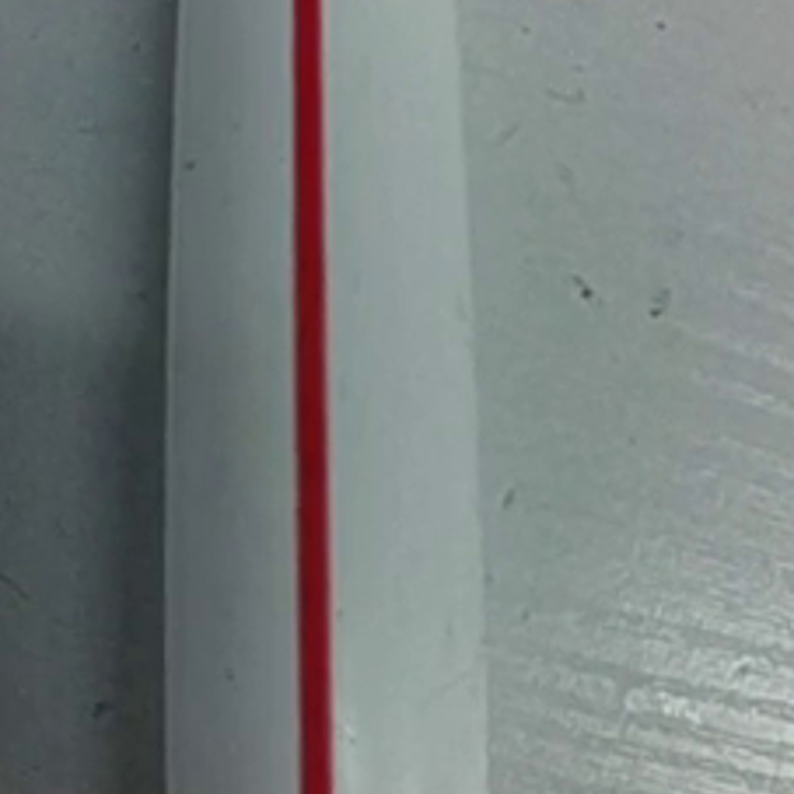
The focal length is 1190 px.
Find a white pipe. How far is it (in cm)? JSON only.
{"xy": [257, 550], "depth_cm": 9.7}
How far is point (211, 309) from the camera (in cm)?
10.6
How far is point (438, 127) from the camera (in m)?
0.113
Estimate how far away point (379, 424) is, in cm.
10.2
